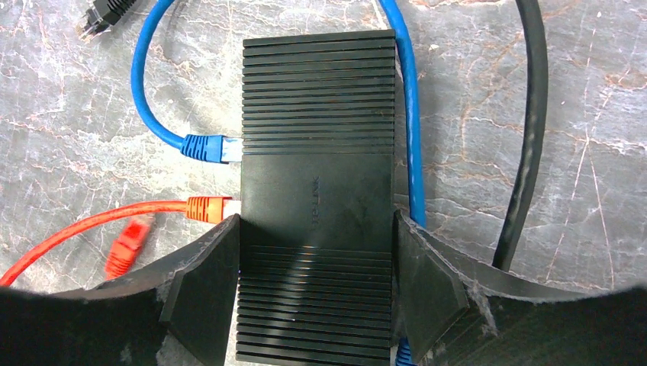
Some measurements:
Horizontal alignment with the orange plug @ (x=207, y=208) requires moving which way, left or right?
Should be left.

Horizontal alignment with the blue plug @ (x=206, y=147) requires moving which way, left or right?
Should be left.

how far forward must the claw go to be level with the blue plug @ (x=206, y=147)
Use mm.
Estimated 31 mm.

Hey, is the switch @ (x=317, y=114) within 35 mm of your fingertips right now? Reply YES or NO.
NO.

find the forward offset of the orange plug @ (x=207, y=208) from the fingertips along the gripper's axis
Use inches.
0.3 in along the approach axis.

